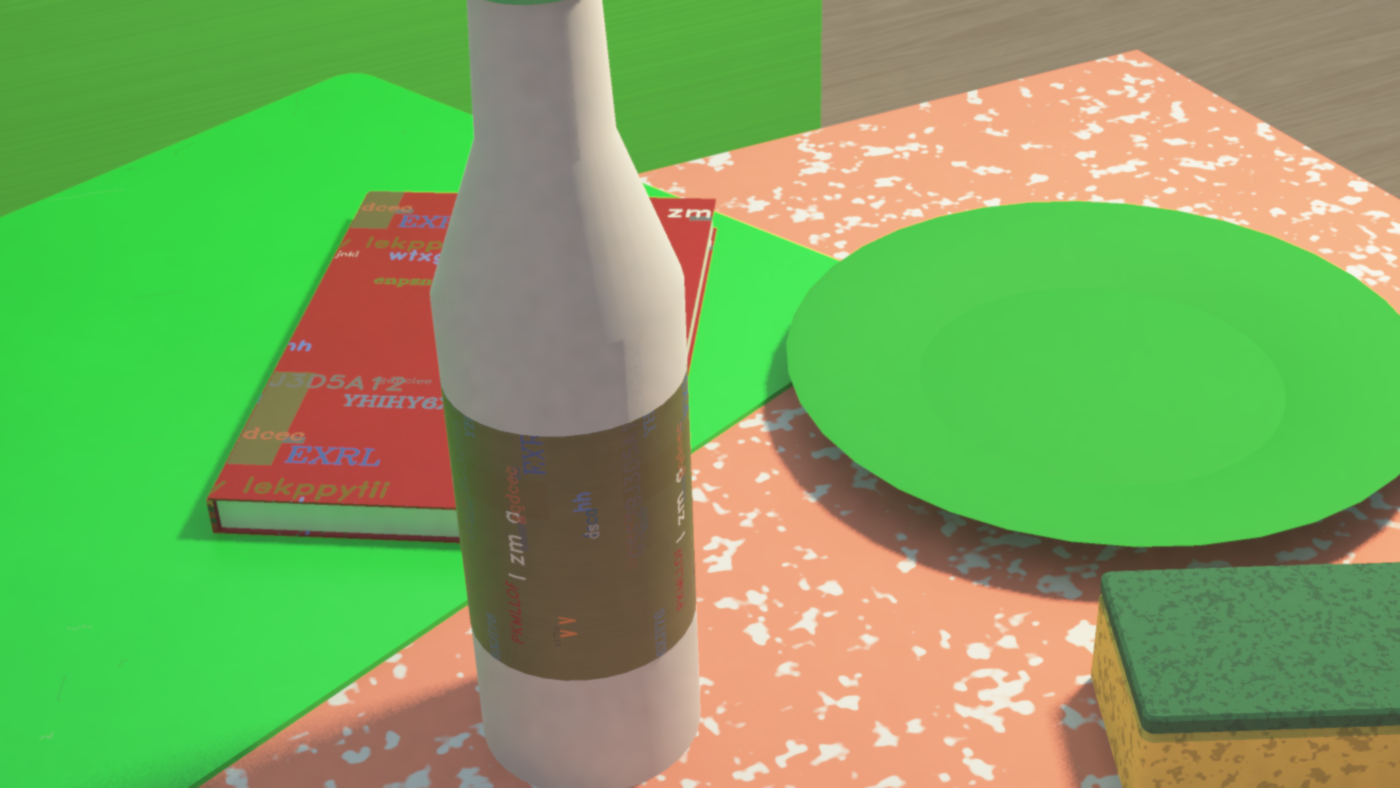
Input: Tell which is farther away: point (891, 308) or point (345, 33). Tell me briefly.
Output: Of point (891, 308) and point (345, 33), the one with the larger depth is point (345, 33).
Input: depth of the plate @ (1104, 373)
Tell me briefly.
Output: The distance from the camera to the plate @ (1104, 373) is 25.7 inches.
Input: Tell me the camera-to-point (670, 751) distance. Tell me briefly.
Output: Seen from the camera, point (670, 751) lies at a depth of 20.0 inches.
